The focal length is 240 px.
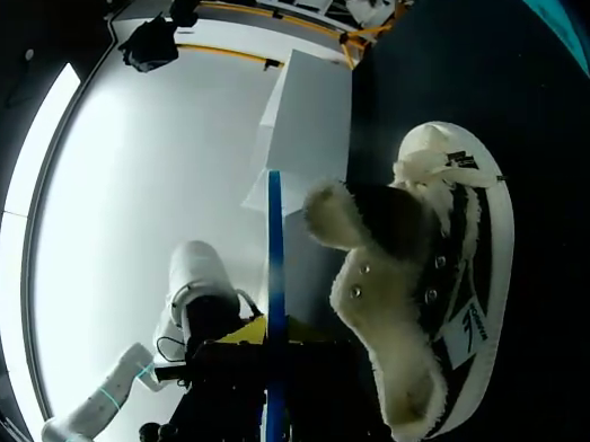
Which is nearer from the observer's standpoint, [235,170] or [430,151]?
[430,151]

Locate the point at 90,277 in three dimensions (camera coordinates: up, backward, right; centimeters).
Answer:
(-37.3, -115.8, -139.6)

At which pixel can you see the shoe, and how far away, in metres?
(423, 272), 0.101 metres

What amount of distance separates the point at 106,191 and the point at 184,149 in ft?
2.059

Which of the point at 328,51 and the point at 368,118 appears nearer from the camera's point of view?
the point at 368,118

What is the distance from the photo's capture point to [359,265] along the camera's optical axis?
164 mm

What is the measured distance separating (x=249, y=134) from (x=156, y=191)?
738mm

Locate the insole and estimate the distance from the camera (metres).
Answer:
[274, 306], 0.097 metres

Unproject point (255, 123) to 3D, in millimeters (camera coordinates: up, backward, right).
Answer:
(693, -1575, -269)

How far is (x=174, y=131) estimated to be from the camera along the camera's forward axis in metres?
1.407

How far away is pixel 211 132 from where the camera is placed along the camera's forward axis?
4.866ft

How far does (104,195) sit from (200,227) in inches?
29.47

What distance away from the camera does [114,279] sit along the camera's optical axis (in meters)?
1.218

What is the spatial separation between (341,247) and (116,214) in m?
1.632

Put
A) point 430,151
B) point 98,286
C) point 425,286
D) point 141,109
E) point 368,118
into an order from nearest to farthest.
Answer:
point 425,286
point 430,151
point 368,118
point 98,286
point 141,109

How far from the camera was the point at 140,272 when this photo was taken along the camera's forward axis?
1282mm

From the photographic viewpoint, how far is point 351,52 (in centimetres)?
173.7

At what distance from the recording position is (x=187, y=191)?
1.416 meters

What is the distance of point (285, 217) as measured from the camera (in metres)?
0.736
